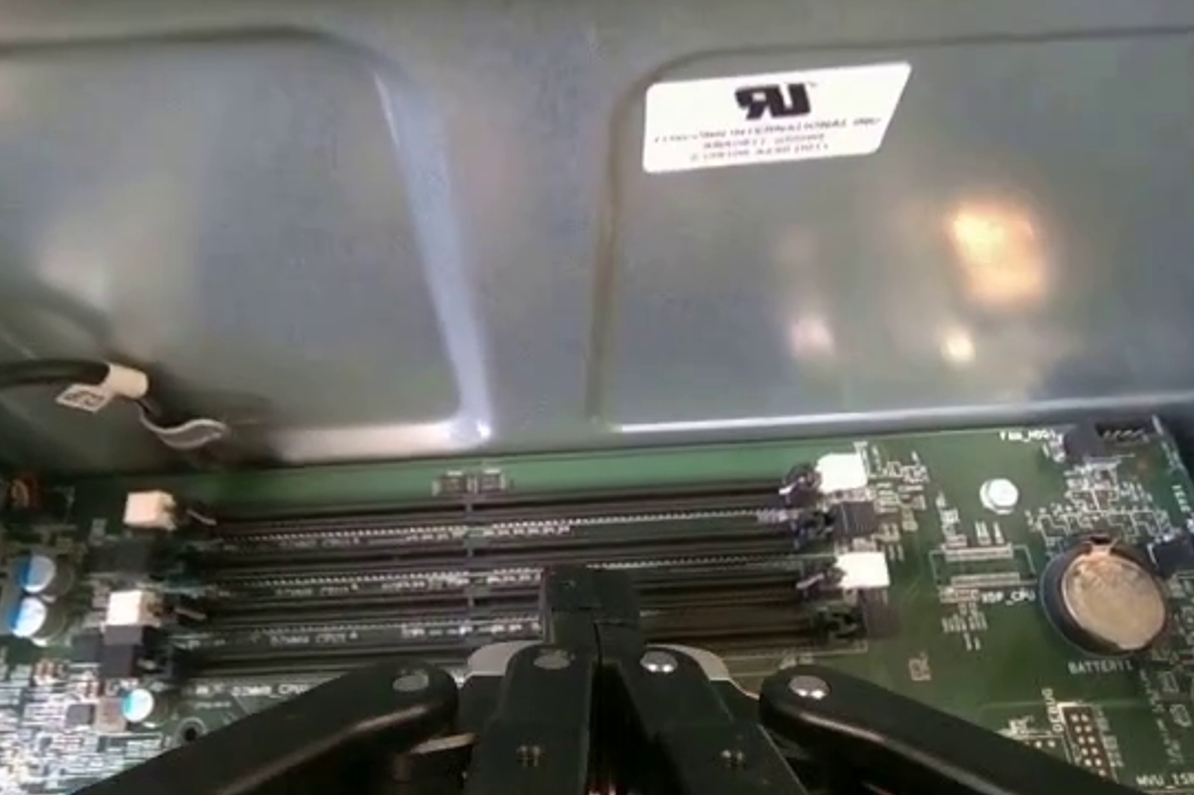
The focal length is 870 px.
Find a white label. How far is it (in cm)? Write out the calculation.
Pixel: (789, 115)
Opposite edges: (644, 128), (895, 106)
Size in pixels = √((895 - 644)² + (128 - 106)²) = 252 px
True size ≈ 3.0 cm
Depth = focal length · true size / size in pixels = 870 · 3.0 / 252 = 10.4 cm
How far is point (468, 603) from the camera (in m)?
0.187
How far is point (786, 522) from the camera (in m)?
0.190
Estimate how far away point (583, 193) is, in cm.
11.6
